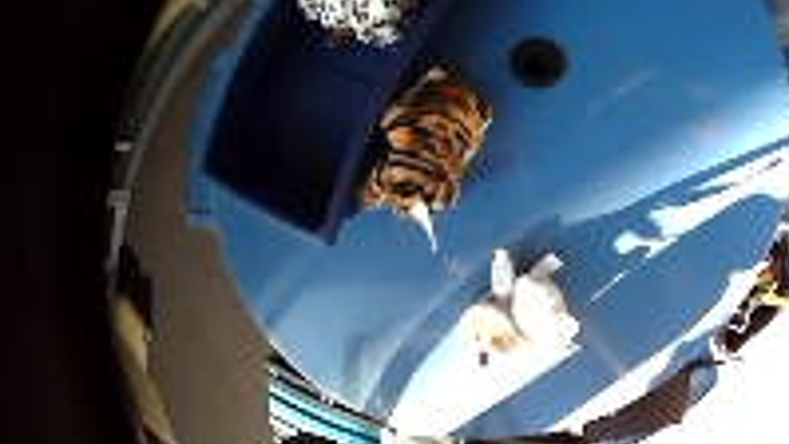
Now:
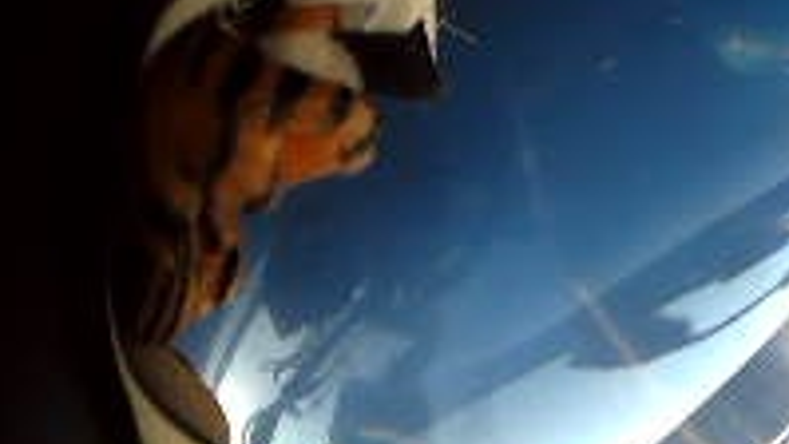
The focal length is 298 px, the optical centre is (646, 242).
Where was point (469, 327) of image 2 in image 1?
[533, 214]
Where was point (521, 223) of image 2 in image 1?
[551, 183]
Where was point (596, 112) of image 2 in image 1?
[572, 151]
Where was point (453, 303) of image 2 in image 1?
[529, 205]
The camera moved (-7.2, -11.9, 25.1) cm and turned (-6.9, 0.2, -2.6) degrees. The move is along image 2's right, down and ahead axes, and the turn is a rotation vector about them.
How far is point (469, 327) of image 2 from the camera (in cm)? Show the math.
Match in image 1: (533, 214)
Lens distortion: too large to triangulate
Depth ≈ 10.6 cm
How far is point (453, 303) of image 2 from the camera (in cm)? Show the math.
Match in image 1: (529, 205)
Lens distortion: too large to triangulate
Depth ≈ 10.1 cm
